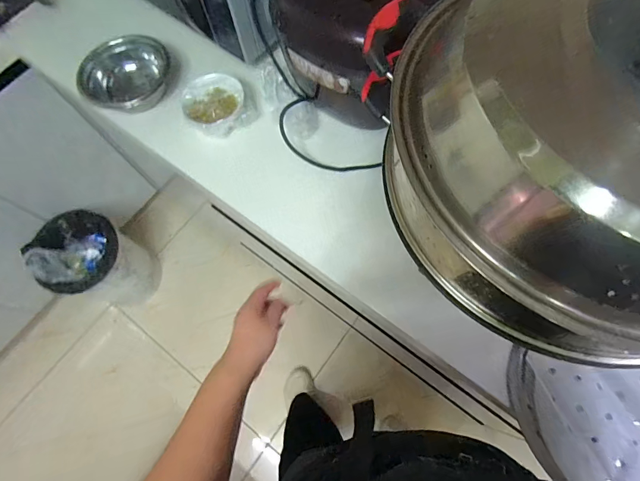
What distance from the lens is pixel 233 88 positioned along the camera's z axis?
0.65 meters

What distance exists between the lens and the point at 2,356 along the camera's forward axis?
141.6cm

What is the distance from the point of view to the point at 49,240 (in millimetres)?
1148

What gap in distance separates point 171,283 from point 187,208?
1.057 feet

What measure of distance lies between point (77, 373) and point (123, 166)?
79.3 centimetres

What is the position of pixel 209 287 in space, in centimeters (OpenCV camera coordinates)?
(-47.7, 20.1, 154.5)

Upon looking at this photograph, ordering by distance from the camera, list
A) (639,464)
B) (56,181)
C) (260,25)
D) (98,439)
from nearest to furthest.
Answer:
(639,464)
(260,25)
(56,181)
(98,439)

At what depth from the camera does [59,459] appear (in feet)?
4.10

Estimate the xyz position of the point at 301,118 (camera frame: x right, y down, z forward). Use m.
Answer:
(-0.033, -0.217, 0.638)

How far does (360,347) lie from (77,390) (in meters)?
1.05

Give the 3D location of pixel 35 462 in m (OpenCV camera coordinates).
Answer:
(-0.965, 0.754, 1.219)

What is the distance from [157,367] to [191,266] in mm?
424

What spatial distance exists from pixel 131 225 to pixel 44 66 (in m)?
0.71

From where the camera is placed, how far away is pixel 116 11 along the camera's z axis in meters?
0.88

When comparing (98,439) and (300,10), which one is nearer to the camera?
(300,10)

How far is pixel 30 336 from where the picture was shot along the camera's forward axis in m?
1.50

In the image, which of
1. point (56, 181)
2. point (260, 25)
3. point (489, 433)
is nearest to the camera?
point (260, 25)

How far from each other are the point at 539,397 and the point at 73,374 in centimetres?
150.2

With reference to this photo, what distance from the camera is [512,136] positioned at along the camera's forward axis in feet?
0.77

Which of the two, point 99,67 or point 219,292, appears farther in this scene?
point 219,292

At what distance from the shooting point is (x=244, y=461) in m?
1.19

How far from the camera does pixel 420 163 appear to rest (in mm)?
294

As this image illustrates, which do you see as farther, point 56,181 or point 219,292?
point 219,292
